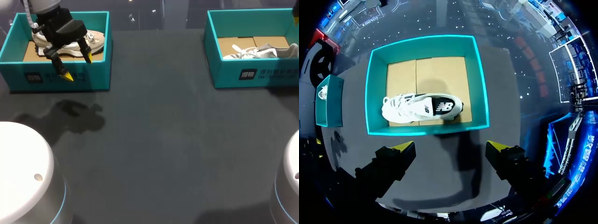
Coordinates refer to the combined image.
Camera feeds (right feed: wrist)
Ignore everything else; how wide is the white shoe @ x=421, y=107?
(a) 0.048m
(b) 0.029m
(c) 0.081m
(c)
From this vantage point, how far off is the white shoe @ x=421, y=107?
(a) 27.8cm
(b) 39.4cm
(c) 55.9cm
(a)
